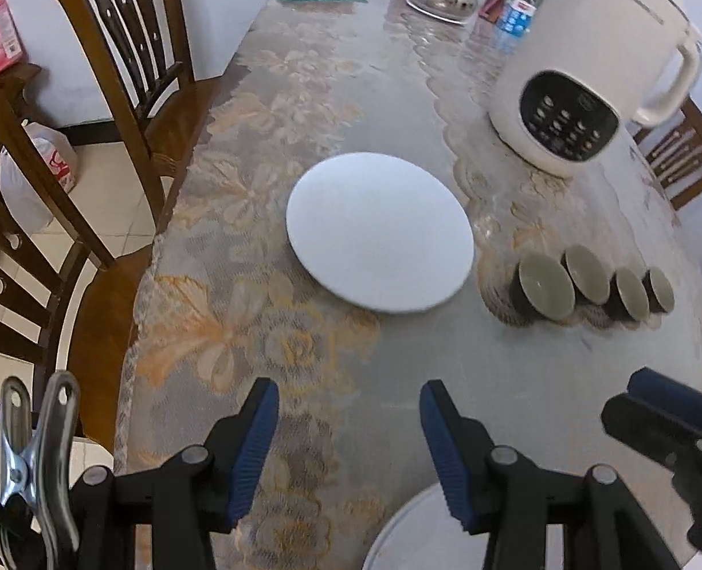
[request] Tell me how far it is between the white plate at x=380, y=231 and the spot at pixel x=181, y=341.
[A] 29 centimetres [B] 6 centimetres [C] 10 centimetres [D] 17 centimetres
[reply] D
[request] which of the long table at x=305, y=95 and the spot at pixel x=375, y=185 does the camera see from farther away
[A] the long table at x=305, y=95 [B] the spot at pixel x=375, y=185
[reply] A
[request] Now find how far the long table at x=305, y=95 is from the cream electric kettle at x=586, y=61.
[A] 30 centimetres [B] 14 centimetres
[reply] A
